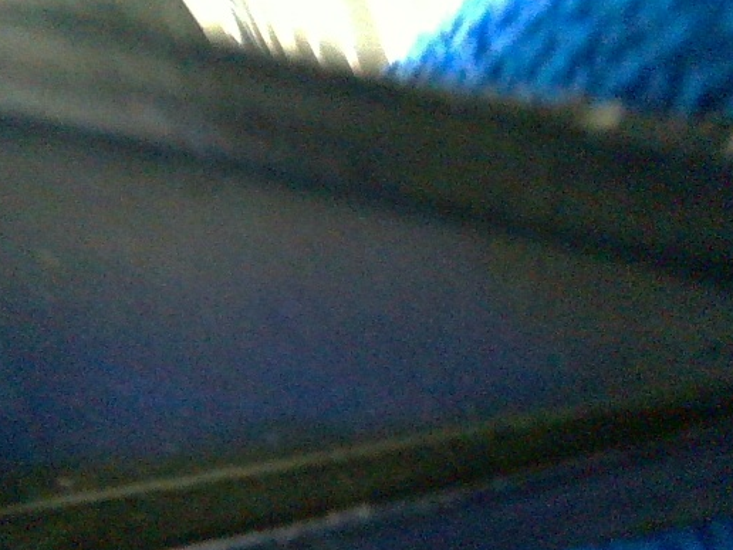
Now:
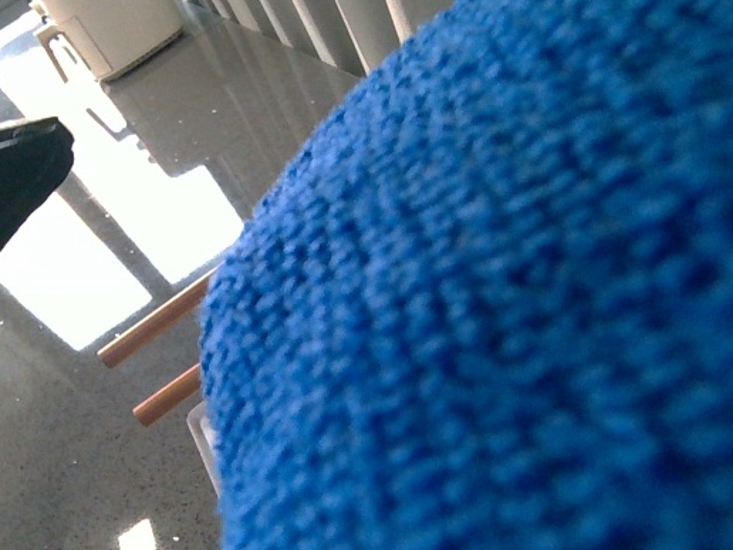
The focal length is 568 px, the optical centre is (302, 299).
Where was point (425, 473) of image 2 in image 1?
on the gripper
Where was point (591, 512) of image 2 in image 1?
moved
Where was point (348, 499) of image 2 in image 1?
moved
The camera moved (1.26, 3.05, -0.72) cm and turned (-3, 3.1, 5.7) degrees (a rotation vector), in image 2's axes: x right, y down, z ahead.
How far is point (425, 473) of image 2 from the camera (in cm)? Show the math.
Same point in image 1: it moves with the camera, so can't triangulate
Depth: about 4.8 cm
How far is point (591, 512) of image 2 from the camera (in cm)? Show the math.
Same point in image 1: it moved, so can't triangulate
Depth: about 4.2 cm
